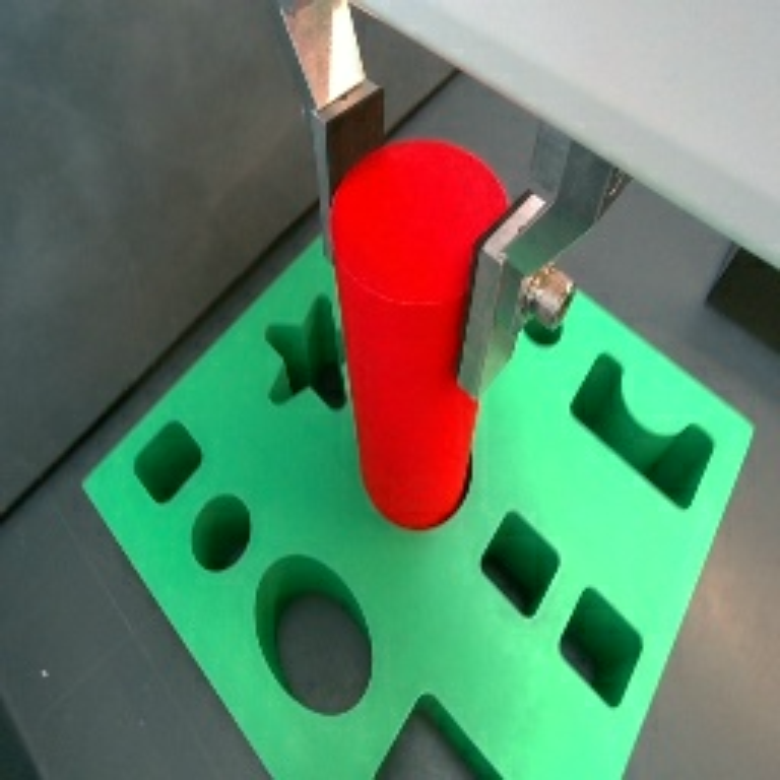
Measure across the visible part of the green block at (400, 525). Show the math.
Actual size ≈ 25.1 cm
Edge pixels: (137, 426), (676, 630)
Size in the image = √((676 - 137)² + (630 - 426)²) = 576 px
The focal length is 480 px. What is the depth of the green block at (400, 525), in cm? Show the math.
Depth = focal length · actual size / size in the image = 480 · 25.1 / 576 = 20.9 cm
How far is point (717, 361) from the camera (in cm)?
30.6
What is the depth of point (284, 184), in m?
0.344
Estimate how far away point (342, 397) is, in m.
0.300
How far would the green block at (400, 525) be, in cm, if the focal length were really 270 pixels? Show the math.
Depth = focal length · actual size / size in the image = 270 · 25.1 / 576 = 11.8 cm
